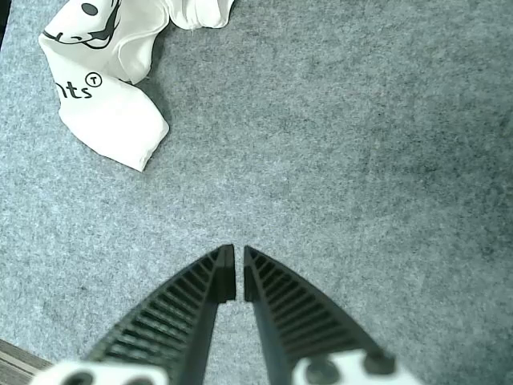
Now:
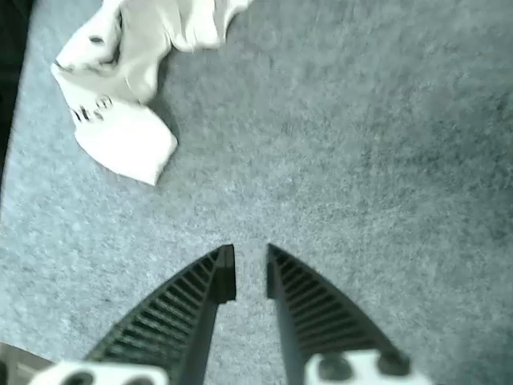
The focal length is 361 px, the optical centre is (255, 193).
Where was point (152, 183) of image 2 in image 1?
[139, 169]
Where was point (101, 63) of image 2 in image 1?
[92, 36]
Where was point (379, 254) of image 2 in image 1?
[368, 261]
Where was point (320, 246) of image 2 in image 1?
[309, 249]
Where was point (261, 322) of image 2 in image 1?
[243, 321]
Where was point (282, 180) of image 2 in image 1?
[276, 178]
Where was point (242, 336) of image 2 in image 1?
[223, 334]
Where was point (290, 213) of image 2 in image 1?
[282, 213]
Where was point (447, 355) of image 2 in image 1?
[427, 366]
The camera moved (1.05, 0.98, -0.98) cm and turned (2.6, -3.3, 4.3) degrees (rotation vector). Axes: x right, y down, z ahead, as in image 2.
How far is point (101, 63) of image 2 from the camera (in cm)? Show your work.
Same point in image 1: (92, 36)
Lens distortion: small
With the camera's turn undone = (92, 36) rotated by (-2.6, 3.3, -4.3) degrees = (109, 70)
Disparity in x = 109 - 101 = 8 px, too small to triangulate
Estimated depth: about 28.4 cm
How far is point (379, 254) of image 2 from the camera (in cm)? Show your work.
Same point in image 1: (368, 261)
Lens distortion: small
With the camera's turn undone = (368, 261) rotated by (-2.6, 3.3, -4.3) degrees = (398, 270)
Disparity in x = 398 - 379 = 19 px
Pixels from centre = 398 - 255 = 143 px
Depth = (focal length * move right - pixels from centre * move ahead) / disparity = (361 * 1.05 - 143 * (-0.98)) / 19 = (379.05 - (-140.14)) / 19 = 519.19 / 19 = 27.3 cm
